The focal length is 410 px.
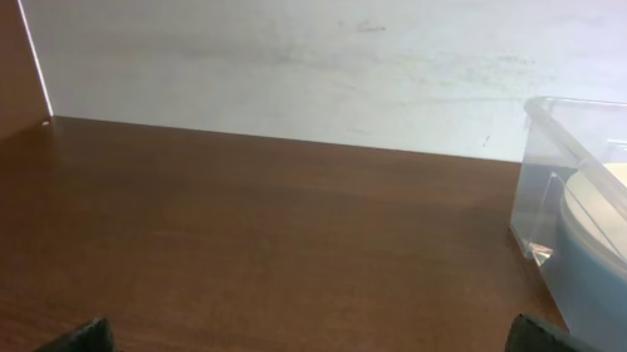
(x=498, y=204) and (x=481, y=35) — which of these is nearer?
(x=498, y=204)

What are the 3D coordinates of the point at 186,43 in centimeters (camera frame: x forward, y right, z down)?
(60.8, -18.6, -19.4)

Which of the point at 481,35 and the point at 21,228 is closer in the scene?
the point at 21,228

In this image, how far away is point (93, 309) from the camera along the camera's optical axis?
319 millimetres

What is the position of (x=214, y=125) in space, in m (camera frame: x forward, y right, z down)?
(0.658, -0.159, -0.081)

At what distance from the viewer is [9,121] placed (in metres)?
0.62

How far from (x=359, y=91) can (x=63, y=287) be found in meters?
0.43

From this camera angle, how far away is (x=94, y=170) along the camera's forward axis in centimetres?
52.8

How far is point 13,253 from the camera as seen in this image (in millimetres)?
377

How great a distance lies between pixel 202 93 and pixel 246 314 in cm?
41.4

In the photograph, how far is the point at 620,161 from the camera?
418 mm

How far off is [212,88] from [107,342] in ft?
1.89

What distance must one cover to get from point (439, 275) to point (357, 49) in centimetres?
33.8

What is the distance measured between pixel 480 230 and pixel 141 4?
54.9 centimetres

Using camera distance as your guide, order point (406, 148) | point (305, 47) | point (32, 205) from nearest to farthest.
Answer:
point (32, 205) → point (305, 47) → point (406, 148)

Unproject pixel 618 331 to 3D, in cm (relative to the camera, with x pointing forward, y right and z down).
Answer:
(26.6, 20.6, 10.5)

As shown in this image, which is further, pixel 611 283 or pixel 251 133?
pixel 251 133

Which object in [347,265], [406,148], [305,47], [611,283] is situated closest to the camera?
[611,283]

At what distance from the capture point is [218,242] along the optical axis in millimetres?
403

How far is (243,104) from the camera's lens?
2.083 ft

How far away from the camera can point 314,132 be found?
63.4cm

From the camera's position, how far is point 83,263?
14.47 inches

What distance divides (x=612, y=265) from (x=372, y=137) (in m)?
0.39
